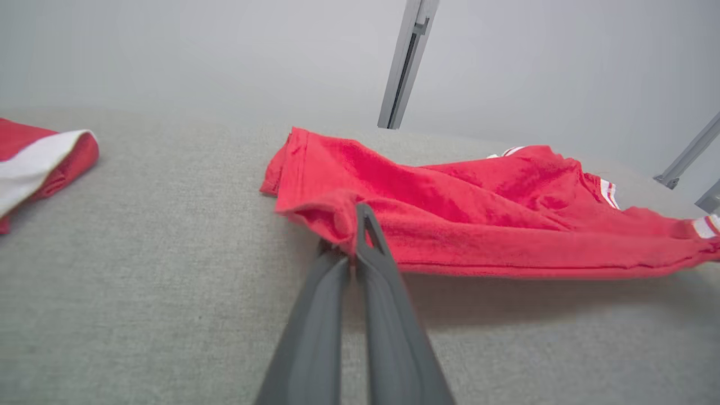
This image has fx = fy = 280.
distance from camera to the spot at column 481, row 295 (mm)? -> I'd estimate 192 mm.
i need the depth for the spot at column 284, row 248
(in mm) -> Roughly 194 mm.
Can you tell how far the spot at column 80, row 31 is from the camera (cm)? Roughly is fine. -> Approximately 53 cm.
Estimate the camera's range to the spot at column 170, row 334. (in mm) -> 140 mm, roughly.
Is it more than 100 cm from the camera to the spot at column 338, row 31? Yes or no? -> No.
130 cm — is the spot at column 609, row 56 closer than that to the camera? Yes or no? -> Yes.
